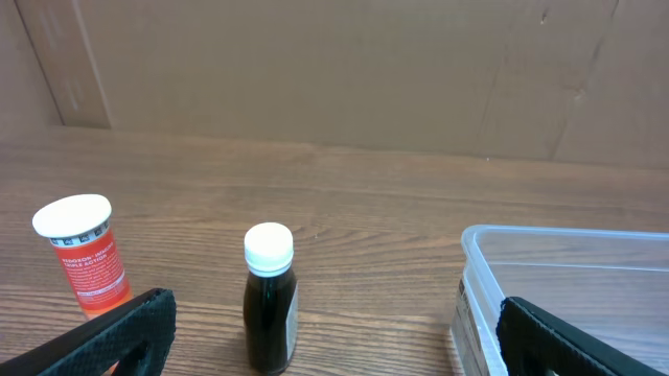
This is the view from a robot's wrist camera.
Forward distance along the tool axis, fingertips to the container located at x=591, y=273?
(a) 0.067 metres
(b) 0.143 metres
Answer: b
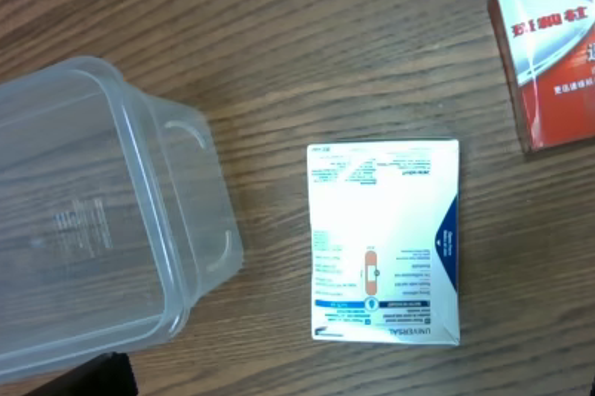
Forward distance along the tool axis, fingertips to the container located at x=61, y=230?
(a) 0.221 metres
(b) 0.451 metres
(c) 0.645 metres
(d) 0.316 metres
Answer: a
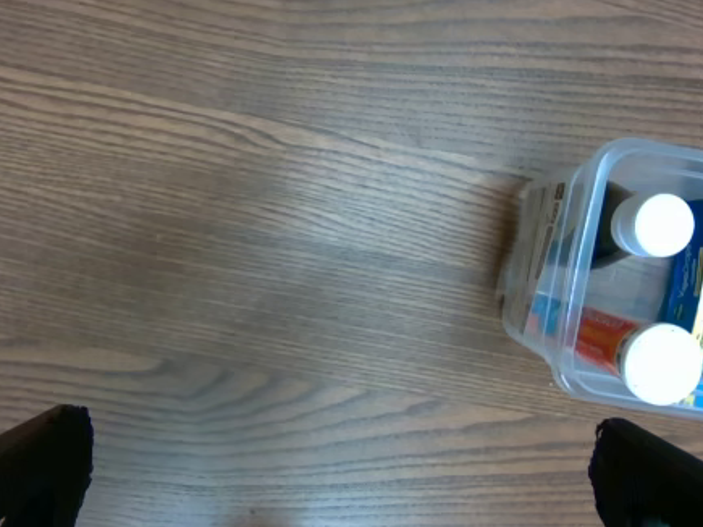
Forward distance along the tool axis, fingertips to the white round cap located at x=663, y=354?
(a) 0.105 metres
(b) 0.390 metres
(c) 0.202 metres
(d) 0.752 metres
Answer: a
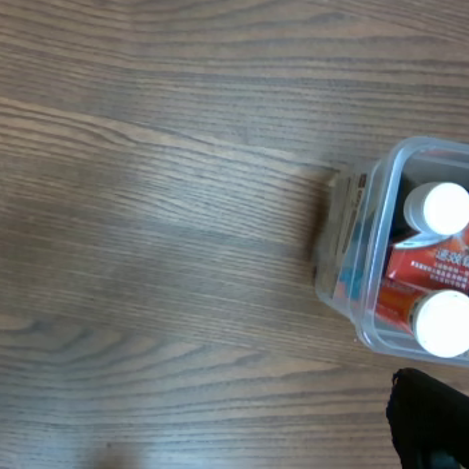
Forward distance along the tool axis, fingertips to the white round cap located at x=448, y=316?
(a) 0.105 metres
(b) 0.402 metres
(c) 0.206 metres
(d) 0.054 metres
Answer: a
